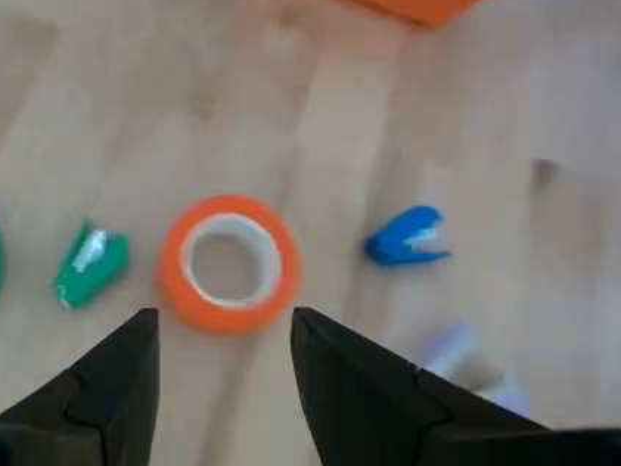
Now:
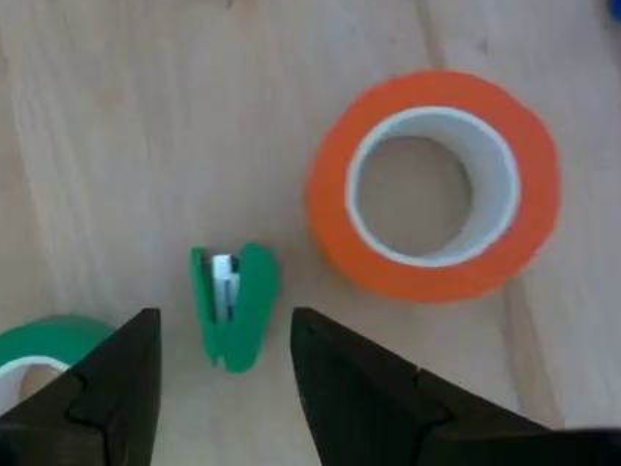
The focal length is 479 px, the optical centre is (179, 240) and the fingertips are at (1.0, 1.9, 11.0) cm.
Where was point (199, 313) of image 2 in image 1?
[65, 256]
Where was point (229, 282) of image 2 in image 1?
[97, 250]
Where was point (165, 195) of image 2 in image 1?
[89, 182]
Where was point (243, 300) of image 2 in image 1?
[98, 265]
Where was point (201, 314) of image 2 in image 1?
[65, 257]
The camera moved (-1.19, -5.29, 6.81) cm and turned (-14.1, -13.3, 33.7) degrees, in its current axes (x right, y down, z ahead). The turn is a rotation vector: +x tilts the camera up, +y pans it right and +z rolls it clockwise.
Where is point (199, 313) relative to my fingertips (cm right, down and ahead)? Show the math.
Same point in image 1: (65, 256)
Lens distortion: small
Corrected for the turn = (65, 256) rotated by (14.1, 13.3, -33.7) degrees = (166, 172)
Disparity in y = 172 − 313 = -141 px
Pixels from centre = 172 − 240 = -68 px
Depth = (focal length × move down − pixels from centre × move ahead) ÷ disparity = (479 × (-5.29) − (-68) × 6.81) ÷ (-141) = (-2533.91 − (-463.08)) ÷ (-141) = -2070.83 ÷ (-141) = 14.7 cm
Right of the camera = (x − centre x) × depth ÷ focal length = (199 − 179) × 14.7 ÷ 479 = 0.6 cm
Down from the camera = (y − centre y) × depth ÷ focal length = (313 − 240) × 14.7 ÷ 479 = 2.2 cm
Offset = (right, down, depth) − fingertips = (0.6, 2.2, 14.7) − (1.0, 1.9, 11.0) = (-0.4, 0.3, 3.7) cm
If I closed now, would that point be between the fingertips? no
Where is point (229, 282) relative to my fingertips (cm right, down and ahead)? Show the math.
Same point in image 1: (97, 250)
Lens distortion: small
Corrected for the turn = (97, 250) rotated by (14.1, 13.3, -33.7) degrees = (188, 150)
Disparity in y = 150 − 282 = -132 px
Pixels from centre = 150 − 240 = -90 px
Depth = (focal length × move down − pixels from centre × move ahead) ÷ disparity = (479 × (-5.29) − (-90) × 6.81) ÷ (-132) = (-2533.91 − (-612.9)) ÷ (-132) = -1921.01 ÷ (-132) = 14.6 cm
Right of the camera = (x − centre x) × depth ÷ focal length = (229 − 179) × 14.6 ÷ 479 = 1.5 cm
Down from the camera = (y − centre y) × depth ÷ focal length = (282 − 240) × 14.6 ÷ 479 = 1.3 cm
Offset = (right, down, depth) − fingertips = (1.5, 1.3, 14.6) − (1.0, 1.9, 11.0) = (0.5, -0.6, 3.6) cm
If I closed now, would that point be between the fingertips? no
